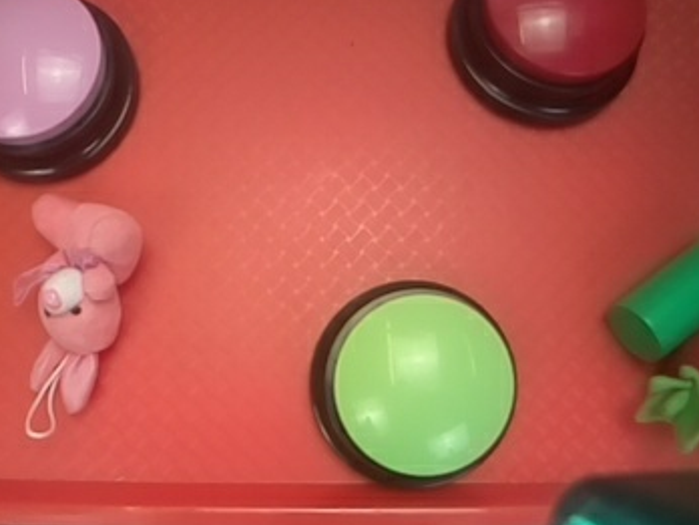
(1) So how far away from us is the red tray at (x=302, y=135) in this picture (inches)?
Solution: 12.1 inches
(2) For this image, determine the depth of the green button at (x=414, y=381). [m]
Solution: 0.257 metres
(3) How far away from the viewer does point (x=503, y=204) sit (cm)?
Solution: 30.6 centimetres
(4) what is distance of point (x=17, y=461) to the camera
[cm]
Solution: 27.2 centimetres
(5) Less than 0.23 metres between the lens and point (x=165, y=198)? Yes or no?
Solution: no
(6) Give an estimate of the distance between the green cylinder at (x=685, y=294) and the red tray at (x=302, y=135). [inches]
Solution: 7.0 inches
